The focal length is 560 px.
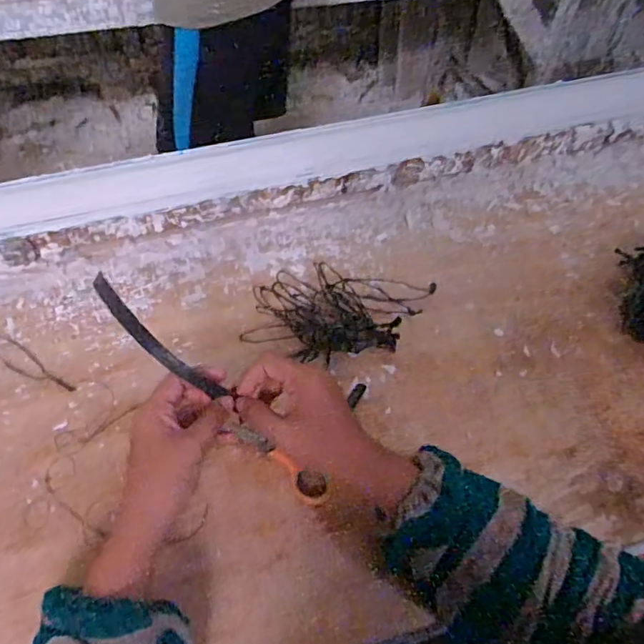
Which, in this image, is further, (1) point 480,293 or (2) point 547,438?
(1) point 480,293

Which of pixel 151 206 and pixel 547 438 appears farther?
pixel 151 206

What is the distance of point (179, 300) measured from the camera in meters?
0.601

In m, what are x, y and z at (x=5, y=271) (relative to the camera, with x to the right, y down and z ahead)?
(-0.360, -0.058, 0.614)

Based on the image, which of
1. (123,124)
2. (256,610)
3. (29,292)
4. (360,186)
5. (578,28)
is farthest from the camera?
(123,124)

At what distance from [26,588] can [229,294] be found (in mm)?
326

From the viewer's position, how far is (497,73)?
220.2 cm

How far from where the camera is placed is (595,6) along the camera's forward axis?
175.5 centimetres

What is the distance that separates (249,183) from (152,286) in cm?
17.2

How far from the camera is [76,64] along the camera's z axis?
2239 millimetres

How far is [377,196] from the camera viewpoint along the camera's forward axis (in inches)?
28.74

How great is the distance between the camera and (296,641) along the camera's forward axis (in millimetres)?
408

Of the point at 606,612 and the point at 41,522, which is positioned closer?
the point at 606,612

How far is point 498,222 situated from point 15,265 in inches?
23.09

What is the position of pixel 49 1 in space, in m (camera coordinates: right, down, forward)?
(-0.592, -0.696, 1.166)

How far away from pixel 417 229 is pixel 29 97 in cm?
215.0

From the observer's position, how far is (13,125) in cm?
219.7

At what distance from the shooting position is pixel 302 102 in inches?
102.69

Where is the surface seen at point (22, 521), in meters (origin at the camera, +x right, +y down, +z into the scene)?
(-0.244, 0.162, 0.446)

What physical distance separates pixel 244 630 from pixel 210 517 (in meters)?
0.086

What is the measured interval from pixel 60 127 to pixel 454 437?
226.2 centimetres

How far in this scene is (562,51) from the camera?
1.877 metres

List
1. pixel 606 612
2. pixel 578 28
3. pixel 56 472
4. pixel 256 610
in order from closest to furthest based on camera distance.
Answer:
1. pixel 606 612
2. pixel 256 610
3. pixel 56 472
4. pixel 578 28
